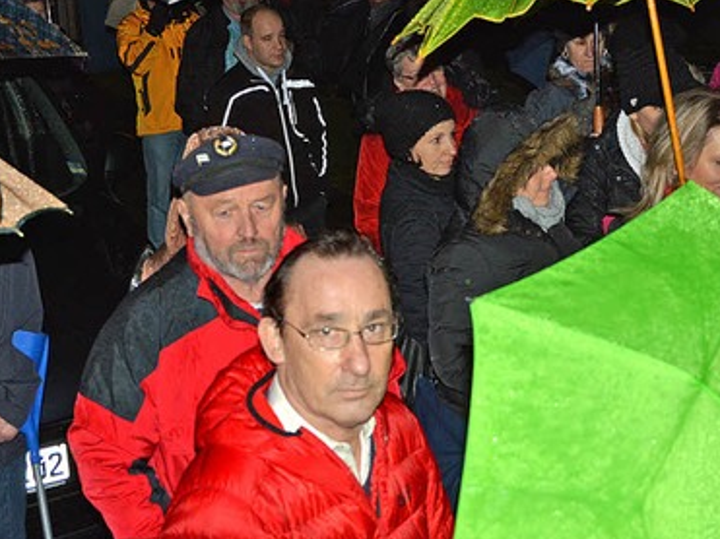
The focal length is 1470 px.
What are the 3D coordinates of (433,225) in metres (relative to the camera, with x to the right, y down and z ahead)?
(0.30, -0.18, 6.13)

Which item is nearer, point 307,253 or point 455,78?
point 307,253

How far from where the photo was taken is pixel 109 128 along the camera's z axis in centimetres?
992

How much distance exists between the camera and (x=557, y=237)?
5.42 m

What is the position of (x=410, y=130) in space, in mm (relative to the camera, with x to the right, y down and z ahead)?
(216, -596, 6334)

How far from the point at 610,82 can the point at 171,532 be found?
212 inches

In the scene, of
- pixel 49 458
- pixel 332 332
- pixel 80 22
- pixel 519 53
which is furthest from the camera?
pixel 80 22

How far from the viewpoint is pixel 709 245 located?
2.21 m

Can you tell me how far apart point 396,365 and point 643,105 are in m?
3.06

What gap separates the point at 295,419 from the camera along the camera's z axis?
328 cm

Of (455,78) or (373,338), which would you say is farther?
(455,78)

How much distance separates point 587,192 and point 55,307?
2557mm

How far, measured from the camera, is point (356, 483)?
320 cm

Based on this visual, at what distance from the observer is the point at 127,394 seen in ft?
14.2

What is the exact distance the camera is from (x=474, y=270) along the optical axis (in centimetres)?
516

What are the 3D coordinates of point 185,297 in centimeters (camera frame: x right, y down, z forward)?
(-53, 9, 445)

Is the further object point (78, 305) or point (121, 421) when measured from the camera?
point (78, 305)

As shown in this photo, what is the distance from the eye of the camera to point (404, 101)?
636cm

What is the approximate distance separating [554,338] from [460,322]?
319cm

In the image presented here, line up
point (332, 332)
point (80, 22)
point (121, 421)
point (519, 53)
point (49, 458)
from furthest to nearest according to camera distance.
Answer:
point (80, 22), point (519, 53), point (49, 458), point (121, 421), point (332, 332)

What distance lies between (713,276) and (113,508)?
102 inches

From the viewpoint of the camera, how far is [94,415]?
14.2 ft

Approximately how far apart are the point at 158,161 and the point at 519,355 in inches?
365
